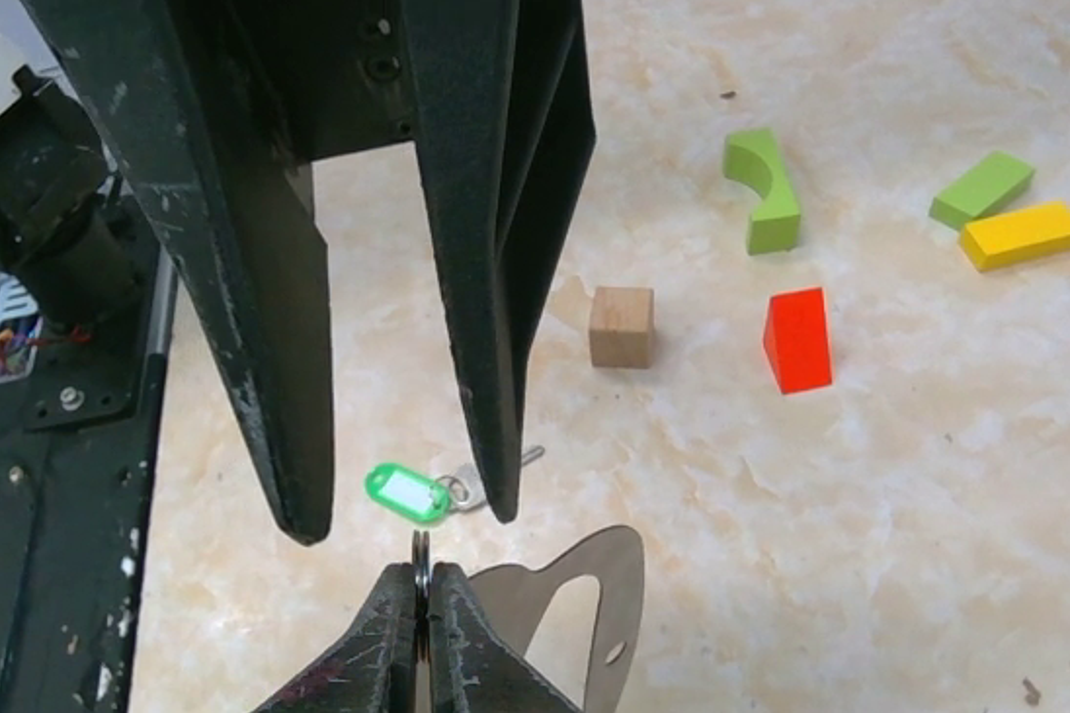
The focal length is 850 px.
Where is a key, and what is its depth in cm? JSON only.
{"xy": [457, 481], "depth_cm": 42.7}
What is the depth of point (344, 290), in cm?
51.9
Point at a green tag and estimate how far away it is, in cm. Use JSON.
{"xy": [405, 491], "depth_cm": 42.9}
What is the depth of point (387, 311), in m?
0.50
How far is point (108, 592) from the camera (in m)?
0.43
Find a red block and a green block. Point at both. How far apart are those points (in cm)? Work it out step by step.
Red block: at (797, 325), depth ≈ 40.8 cm
Green block: at (992, 184), depth ≈ 44.7 cm
Gap in the image plane ≈ 14.7 cm
Depth gap = 44.7 - 40.8 = 3.9 cm
Straight-line distance = √(gap in the image plane² + depth gap²) = √(14.7² + 3.9²) = 15.2 cm
